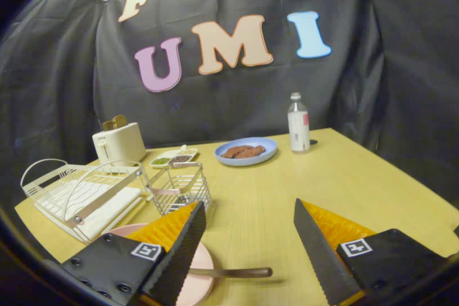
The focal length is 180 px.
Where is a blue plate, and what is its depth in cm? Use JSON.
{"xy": [268, 144], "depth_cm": 60.7}
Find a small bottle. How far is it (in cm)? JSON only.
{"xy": [299, 127], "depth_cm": 52.2}
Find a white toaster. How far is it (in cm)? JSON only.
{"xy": [119, 142], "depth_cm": 49.9}
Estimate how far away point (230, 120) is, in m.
0.906
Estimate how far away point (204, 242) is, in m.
0.219
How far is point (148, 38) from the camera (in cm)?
77.7
